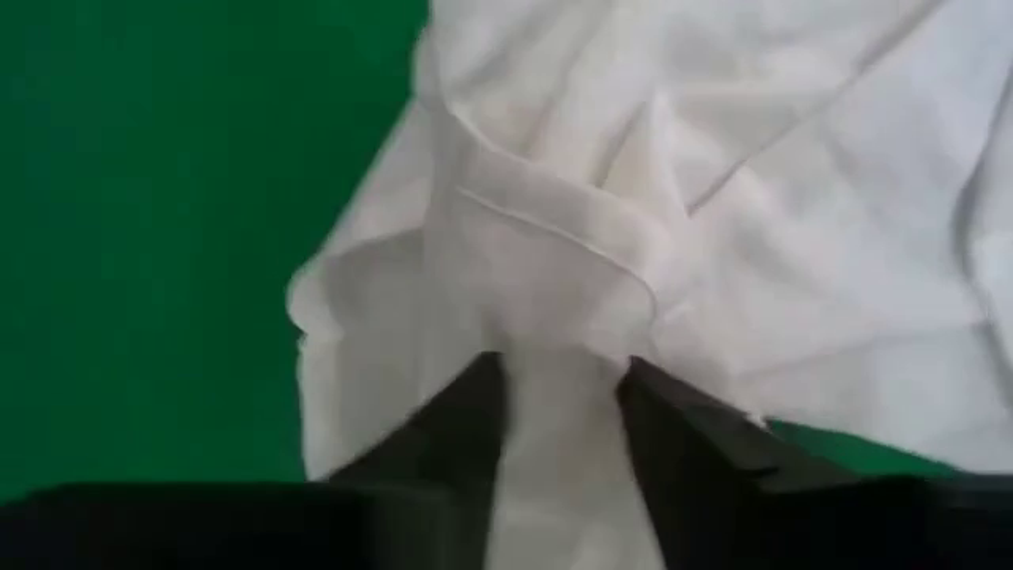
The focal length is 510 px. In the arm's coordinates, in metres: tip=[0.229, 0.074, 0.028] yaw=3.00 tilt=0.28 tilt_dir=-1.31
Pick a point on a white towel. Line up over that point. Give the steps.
White towel: at (744, 206)
Going straight down, the gripper lands at: (562, 373)
Offset right in the picture ≈ 0.039 m
Offset up in the picture ≈ 0.036 m
Picture right, in the arm's axes = (cos(yaw), sin(yaw)) = (cos(3.00), sin(3.00)) = (-0.990, 0.141)
Picture up, in the arm's axes = (-sin(yaw), cos(yaw)) = (-0.141, -0.990)
Move = offset right × picture right + offset up × picture up = 0.039 × (-0.990, 0.141) + 0.036 × (-0.141, -0.990) = (-0.044, -0.030) m
New position = tip + move = (0.229, 0.074) + (-0.044, -0.030) = (0.185, 0.044) m
Length of the move = √((-0.044)² + (-0.030)²) = 0.053 m
Lined up before moving (within 0.02 m)? 0.053 ≥ 0.02, so no
